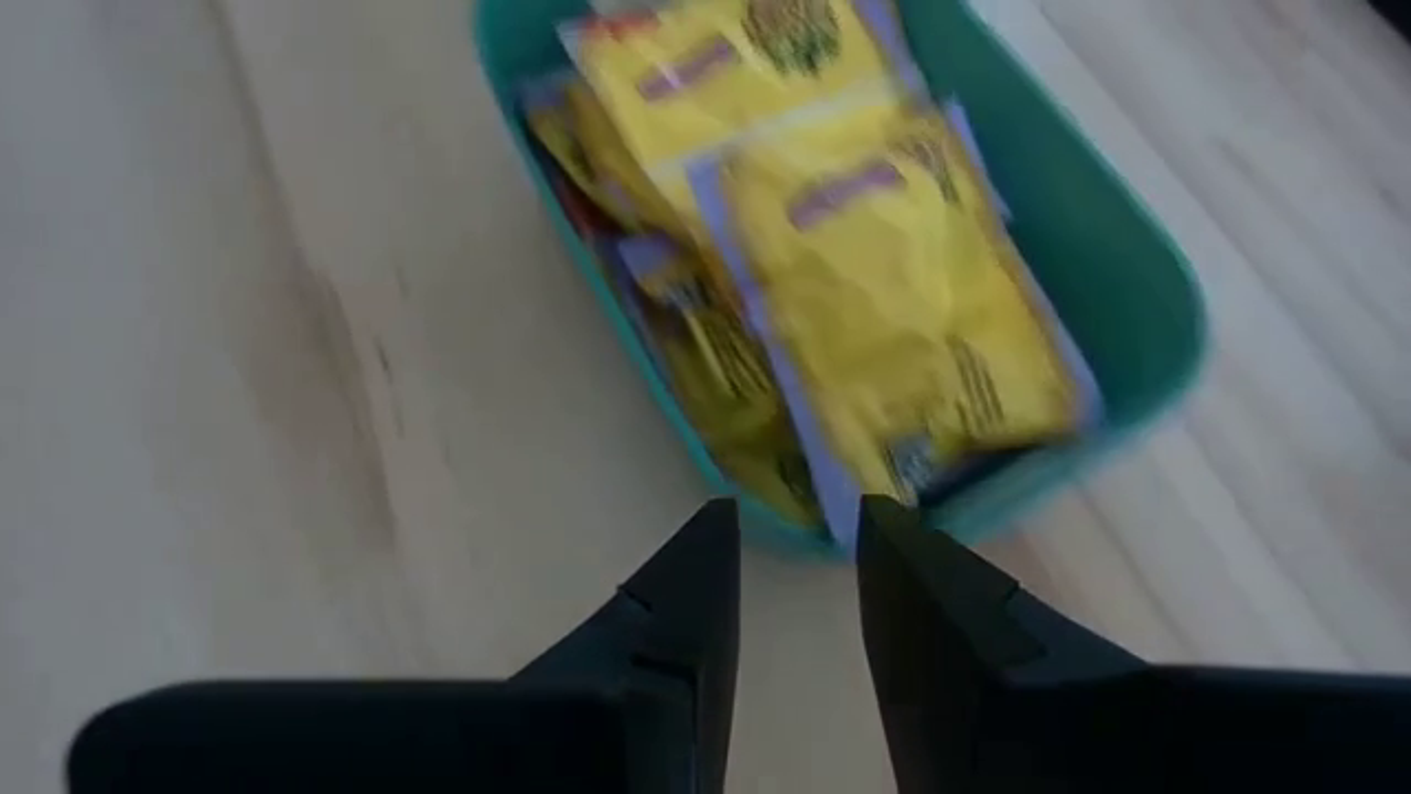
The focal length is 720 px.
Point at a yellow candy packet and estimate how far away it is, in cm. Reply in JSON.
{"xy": [929, 365], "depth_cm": 13.7}
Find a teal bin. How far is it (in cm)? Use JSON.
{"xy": [1099, 252], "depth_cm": 15.4}
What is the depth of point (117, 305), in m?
0.178
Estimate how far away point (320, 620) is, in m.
0.156
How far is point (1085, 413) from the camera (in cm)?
14.9
